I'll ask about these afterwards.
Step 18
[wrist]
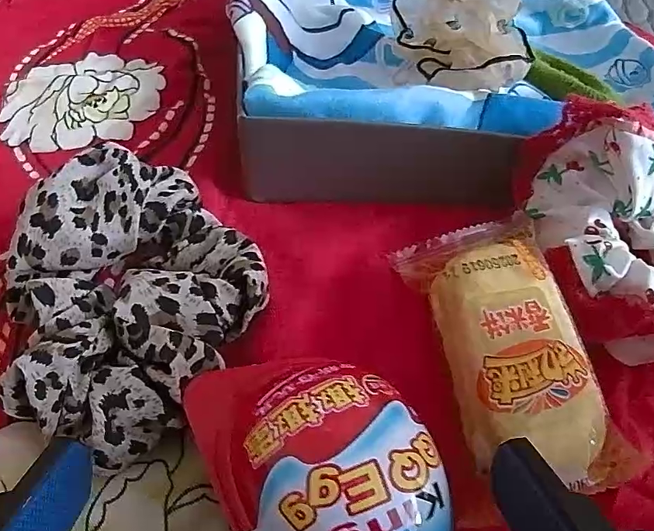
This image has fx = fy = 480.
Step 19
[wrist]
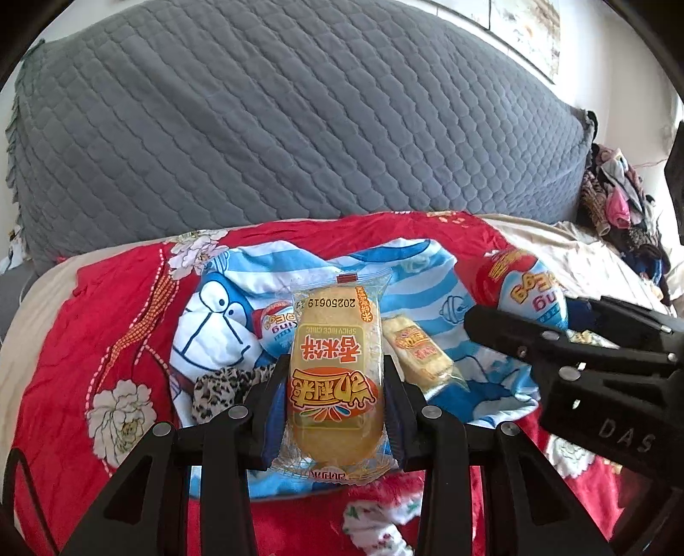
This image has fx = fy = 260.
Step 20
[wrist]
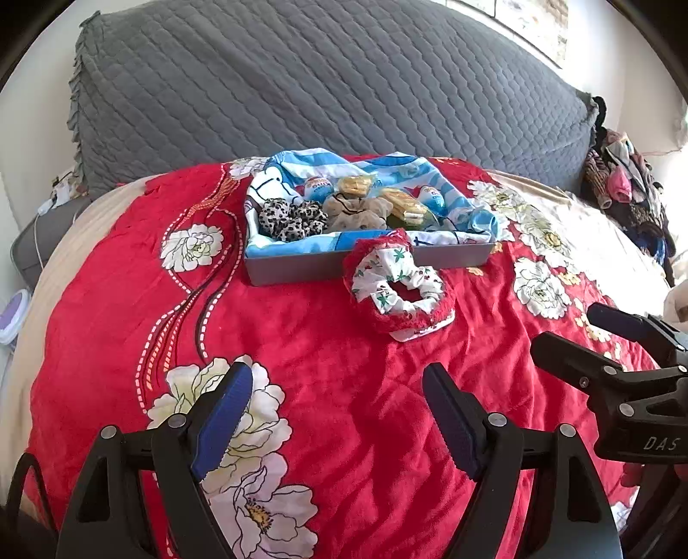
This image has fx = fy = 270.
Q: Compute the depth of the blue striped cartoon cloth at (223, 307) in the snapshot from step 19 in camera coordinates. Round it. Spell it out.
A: Twenty-five centimetres.
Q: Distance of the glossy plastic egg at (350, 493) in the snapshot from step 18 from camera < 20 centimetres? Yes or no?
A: Yes.
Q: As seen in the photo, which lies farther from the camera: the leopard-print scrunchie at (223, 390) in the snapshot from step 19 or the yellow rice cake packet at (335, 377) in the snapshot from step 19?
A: The leopard-print scrunchie.
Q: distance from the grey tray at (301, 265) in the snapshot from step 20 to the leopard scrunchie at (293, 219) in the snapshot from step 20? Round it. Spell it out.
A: Six centimetres.
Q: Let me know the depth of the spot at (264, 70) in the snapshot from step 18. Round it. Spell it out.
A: Eighteen centimetres.
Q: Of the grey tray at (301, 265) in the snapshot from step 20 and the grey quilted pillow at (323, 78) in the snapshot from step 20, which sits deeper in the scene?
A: The grey quilted pillow.
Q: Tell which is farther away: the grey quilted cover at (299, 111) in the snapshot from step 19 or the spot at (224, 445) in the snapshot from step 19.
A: The grey quilted cover at (299, 111) in the snapshot from step 19.
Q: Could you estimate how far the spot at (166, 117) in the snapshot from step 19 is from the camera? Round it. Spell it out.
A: Thirty-two centimetres.
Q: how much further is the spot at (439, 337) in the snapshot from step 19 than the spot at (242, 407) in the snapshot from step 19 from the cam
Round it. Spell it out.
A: Nineteen centimetres.
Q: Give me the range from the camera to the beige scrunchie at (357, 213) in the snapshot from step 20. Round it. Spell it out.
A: Twenty-nine centimetres.
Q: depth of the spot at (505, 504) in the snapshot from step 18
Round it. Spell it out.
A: Ten centimetres.
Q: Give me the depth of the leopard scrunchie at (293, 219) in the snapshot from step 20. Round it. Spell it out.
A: Twenty-eight centimetres.
